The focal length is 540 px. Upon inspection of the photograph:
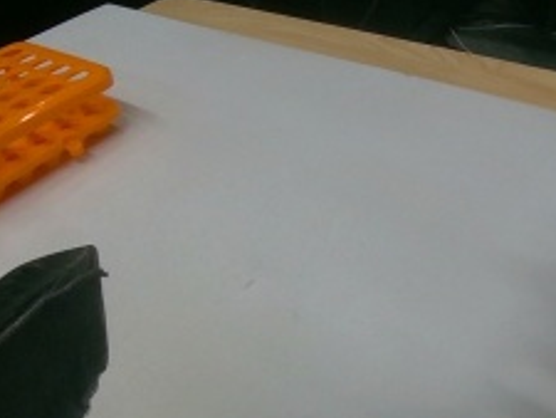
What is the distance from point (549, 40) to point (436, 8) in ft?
1.304

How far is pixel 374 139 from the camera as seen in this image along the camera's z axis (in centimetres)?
37.1

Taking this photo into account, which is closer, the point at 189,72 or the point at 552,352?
the point at 552,352

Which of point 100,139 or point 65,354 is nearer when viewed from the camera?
point 65,354

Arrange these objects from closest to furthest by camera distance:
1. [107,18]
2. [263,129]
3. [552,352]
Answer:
[552,352], [263,129], [107,18]

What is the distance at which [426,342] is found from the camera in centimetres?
24.1

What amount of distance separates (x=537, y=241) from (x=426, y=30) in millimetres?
1641

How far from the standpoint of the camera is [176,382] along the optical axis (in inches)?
9.64

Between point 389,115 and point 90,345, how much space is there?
34.3 centimetres

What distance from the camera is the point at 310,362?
24.3 centimetres

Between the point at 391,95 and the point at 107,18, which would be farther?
the point at 107,18

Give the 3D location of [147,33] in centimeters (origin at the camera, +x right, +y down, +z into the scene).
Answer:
(-13.3, -17.9, 56.9)

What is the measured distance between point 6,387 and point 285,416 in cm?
17.8

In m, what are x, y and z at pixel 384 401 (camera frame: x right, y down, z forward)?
(0.045, 0.082, 0.222)

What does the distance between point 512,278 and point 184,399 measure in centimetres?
16.9

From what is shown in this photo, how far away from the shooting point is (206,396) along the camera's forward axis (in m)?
0.237

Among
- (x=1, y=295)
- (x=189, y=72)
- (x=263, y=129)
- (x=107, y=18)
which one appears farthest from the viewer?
(x=107, y=18)

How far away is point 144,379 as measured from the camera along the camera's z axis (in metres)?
0.248

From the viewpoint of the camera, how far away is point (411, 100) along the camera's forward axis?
15.92 inches

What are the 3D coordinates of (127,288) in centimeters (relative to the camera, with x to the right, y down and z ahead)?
(-8.1, 4.3, 29.5)

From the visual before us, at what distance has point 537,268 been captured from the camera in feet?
0.871

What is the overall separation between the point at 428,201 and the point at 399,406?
135 millimetres

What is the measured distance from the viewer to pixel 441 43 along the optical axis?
72.37 inches
